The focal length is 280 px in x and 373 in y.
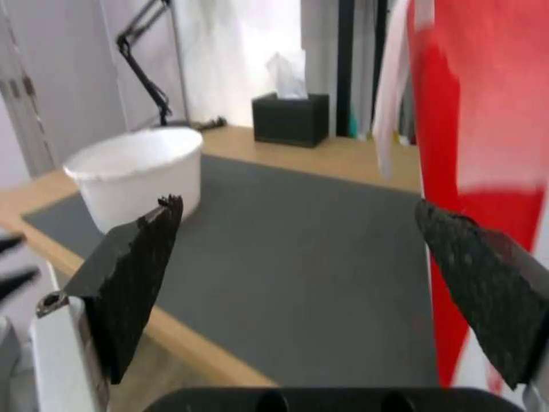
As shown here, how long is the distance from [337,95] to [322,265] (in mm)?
675

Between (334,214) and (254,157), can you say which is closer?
(334,214)

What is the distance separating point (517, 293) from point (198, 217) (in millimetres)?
506

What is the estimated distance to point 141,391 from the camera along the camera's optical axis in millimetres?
1207

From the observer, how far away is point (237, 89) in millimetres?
1009

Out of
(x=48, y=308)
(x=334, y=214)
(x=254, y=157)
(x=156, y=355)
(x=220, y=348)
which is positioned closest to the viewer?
(x=48, y=308)

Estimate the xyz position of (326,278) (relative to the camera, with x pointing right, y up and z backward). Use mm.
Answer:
(70, -73, -382)

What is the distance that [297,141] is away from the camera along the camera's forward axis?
2.610 ft

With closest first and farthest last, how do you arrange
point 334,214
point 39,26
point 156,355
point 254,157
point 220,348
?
point 220,348, point 334,214, point 254,157, point 39,26, point 156,355

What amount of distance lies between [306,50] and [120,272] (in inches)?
35.27

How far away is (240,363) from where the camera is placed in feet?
0.994

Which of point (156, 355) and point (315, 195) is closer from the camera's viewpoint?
point (315, 195)

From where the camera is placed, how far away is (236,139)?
0.905 metres

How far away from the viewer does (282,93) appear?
834mm

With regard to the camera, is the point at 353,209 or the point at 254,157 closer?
the point at 353,209

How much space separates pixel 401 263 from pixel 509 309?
0.331 m

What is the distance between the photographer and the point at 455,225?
0.101 metres

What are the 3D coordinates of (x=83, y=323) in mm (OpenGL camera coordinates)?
(-50, -22, -71)

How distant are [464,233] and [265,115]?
2.508ft

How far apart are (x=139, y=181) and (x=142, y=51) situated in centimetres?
87.7

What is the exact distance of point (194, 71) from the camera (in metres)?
1.085

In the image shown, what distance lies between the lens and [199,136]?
0.553m

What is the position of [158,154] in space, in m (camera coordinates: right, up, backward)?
(-0.257, 0.088, -0.613)
